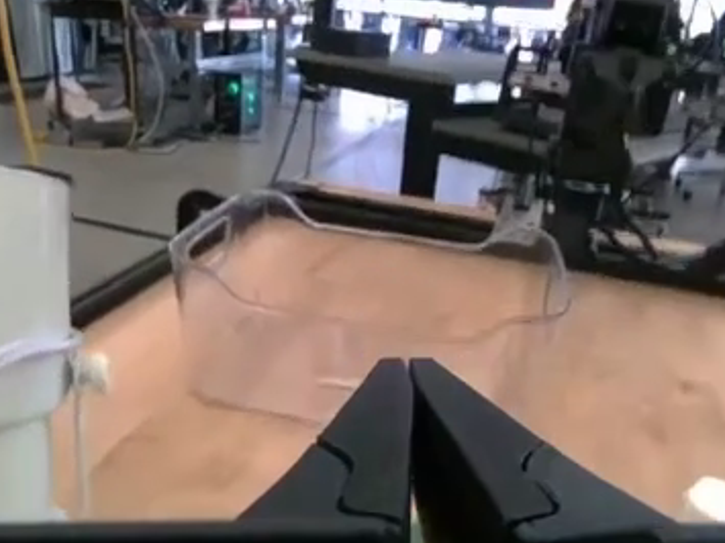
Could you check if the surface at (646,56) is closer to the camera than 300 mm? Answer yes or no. no
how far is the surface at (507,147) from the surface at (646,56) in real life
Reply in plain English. It's about 554 mm.
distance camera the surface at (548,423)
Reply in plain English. About 467 mm from the camera.
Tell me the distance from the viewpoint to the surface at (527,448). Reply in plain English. Estimated at 73 mm.
